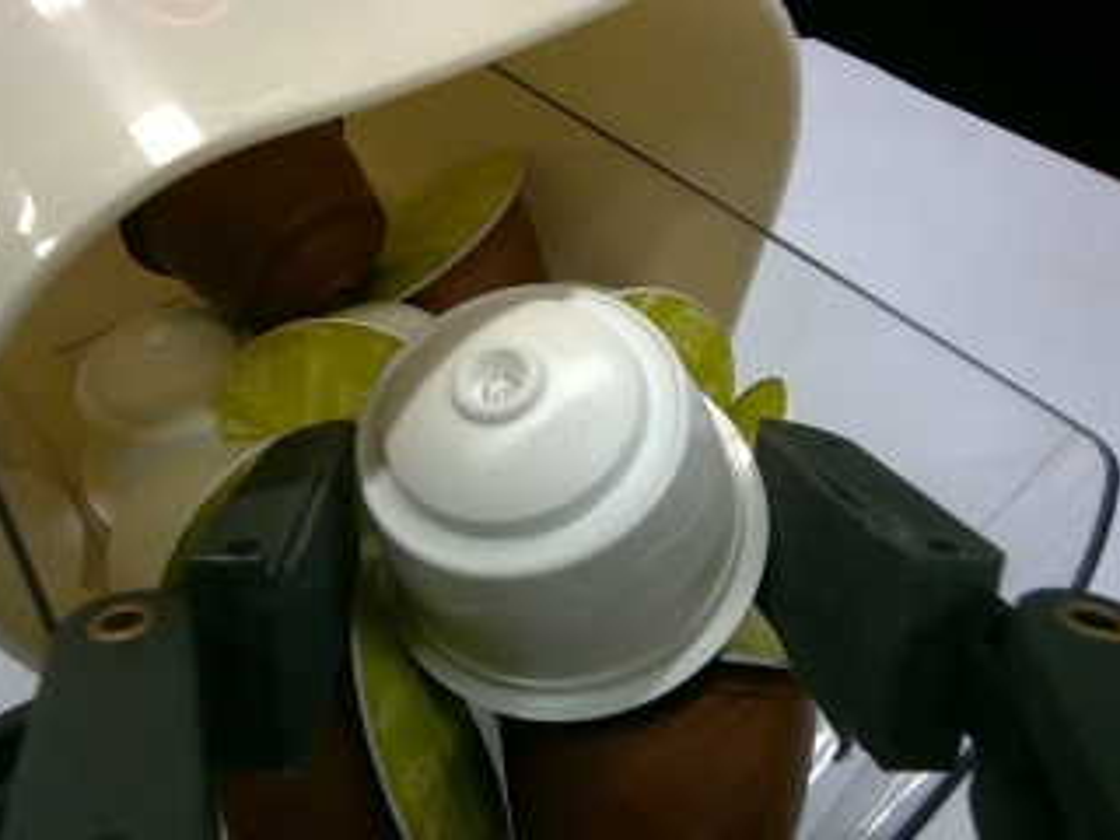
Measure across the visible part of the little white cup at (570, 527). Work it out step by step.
True size ≈ 5.0 cm
Edge pixels: (499, 292), (627, 710)
Size in pixels = √((627 − 499)² + (710 − 292)²) = 437 px
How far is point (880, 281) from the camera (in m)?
0.366
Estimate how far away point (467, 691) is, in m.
0.088
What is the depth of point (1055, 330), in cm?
34.4
